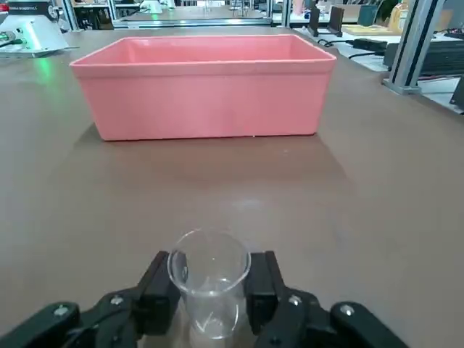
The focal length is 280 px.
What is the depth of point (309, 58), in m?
0.426
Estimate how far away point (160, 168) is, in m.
0.325
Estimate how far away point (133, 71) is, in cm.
32.5
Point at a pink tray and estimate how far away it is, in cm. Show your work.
Location: (162, 87)
Endpoints: (83, 90), (328, 82)
Apparent span = √((328 − 83)² + (90 − 82)²) = 245 px
Real span ≈ 30.0 cm
Distance = focal length × real span / apparent span = 280 × 30.0 / 245 = 34.3 cm
